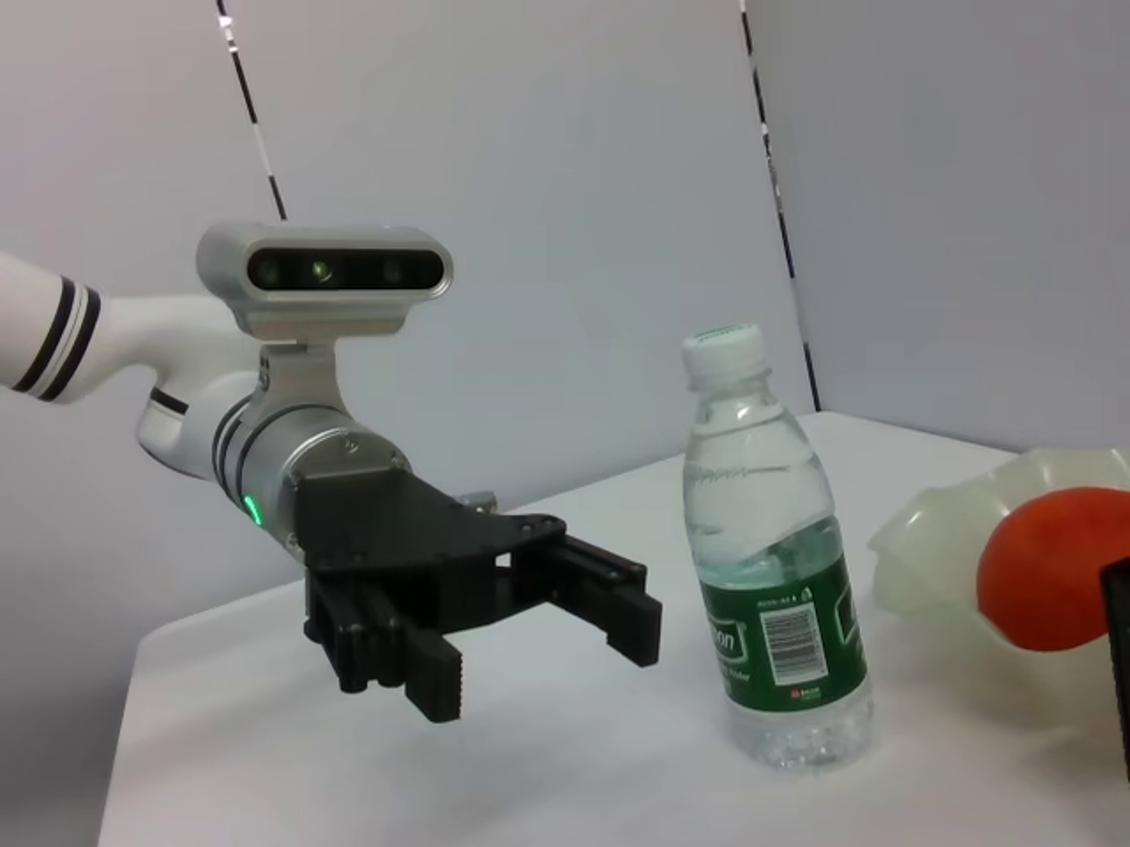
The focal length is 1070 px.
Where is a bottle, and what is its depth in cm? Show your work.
Position in the image: (763, 530)
Edge pixels: (718, 330), (815, 766)
Size in pixels = sqrt((815 - 718)^2 + (766 - 330)^2) = 447 px
True size: about 17.8 cm
Depth = focal length * true size / size in pixels = 1070 * 17.8 / 447 = 42.6 cm
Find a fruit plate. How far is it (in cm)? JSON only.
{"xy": [927, 547], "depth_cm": 51.4}
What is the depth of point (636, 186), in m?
0.892
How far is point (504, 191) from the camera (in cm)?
86.5
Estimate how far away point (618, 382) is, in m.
0.919
